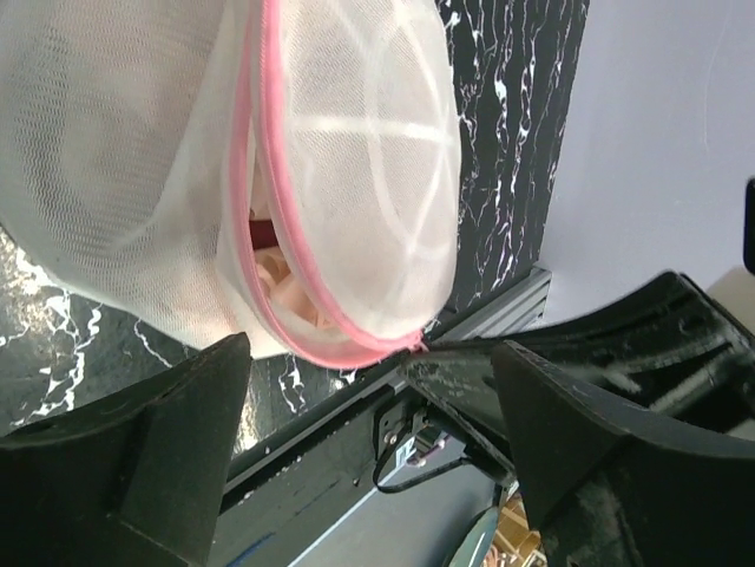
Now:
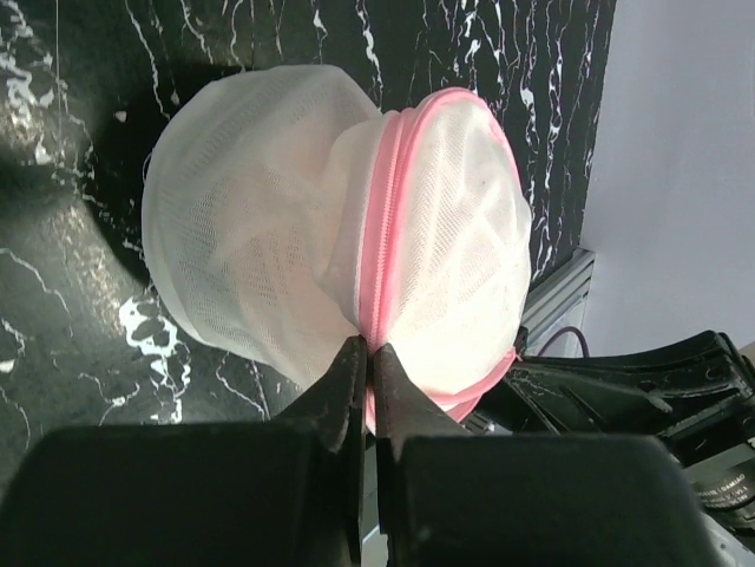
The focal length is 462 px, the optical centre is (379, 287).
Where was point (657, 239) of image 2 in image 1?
[613, 259]
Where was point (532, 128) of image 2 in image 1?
[503, 124]
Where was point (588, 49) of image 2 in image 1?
[558, 58]
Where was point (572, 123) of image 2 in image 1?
[540, 130]
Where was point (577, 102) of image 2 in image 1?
[545, 109]
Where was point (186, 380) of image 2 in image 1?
[94, 330]
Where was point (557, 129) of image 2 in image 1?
[526, 132]
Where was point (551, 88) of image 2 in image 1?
[523, 87]
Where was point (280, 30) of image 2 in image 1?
out of view
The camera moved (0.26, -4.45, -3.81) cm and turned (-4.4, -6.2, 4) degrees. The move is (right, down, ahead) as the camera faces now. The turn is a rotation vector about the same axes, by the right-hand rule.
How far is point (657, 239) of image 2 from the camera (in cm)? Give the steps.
Match in image 1: (613, 259)
Lens distortion: small
With the camera's turn undone = (613, 259) rotated by (4.4, 6.2, -4) degrees = (678, 201)
Shift in y = 201 - 239 = -38 px
Pixels from centre = 201 - 287 = -86 px
Depth = (focal length * move down - pixels from centre * move ahead) / shift = (462 * (-4.45) - (-86) * (-3.81)) / (-38) = (-2055.9 - 327.66) / (-38) = -2383.56 / (-38) = 62.7 cm
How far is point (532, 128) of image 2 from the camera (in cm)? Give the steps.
Match in image 1: (503, 124)
Lens distortion: small
With the camera's turn undone = (503, 124) rotated by (4.4, 6.2, -4) degrees = (549, 65)
Shift in y = 65 - 128 = -63 px
Pixels from centre = 65 - 287 = -222 px
Depth = (focal length * move down - pixels from centre * move ahead) / shift = (462 * (-4.45) - (-222) * (-3.81)) / (-63) = (-2055.9 - 845.82) / (-63) = -2901.72 / (-63) = 46.1 cm
